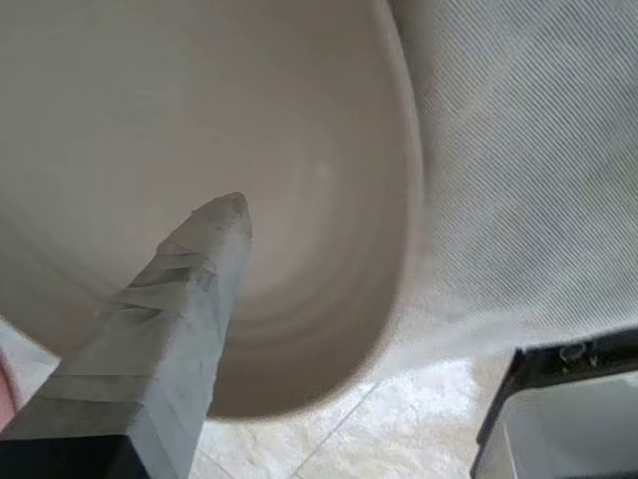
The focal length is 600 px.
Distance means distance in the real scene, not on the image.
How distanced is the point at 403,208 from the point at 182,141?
0.213 feet

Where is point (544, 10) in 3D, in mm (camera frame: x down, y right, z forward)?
(-41, 41, 105)

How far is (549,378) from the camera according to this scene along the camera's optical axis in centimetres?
44.6

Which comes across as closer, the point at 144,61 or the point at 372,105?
the point at 372,105

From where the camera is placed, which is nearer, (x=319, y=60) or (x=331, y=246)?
(x=319, y=60)

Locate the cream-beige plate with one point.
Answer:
[87,95]

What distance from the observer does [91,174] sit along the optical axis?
195 millimetres

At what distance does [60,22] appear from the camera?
0.170 m

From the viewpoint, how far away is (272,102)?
0.464 feet

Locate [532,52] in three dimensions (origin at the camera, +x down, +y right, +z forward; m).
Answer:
(-0.035, 0.041, 0.110)

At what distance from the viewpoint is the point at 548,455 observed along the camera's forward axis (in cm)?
47.8

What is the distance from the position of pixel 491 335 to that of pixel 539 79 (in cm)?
7.3

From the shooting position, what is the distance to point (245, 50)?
0.448 ft

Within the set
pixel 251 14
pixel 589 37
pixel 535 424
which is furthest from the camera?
pixel 535 424

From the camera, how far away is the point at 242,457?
1.276 metres

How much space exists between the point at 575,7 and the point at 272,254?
0.102 metres

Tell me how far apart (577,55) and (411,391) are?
2.749 ft

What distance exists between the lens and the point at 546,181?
12.6 cm
